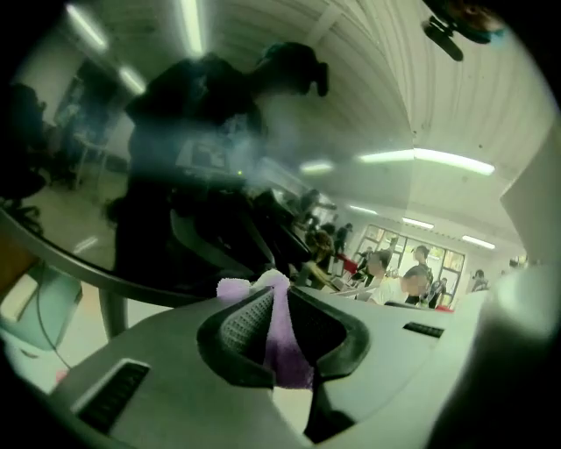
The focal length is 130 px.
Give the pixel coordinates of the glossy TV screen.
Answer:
[176, 159]

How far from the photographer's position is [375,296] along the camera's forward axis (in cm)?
91.3

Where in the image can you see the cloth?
(285, 338)
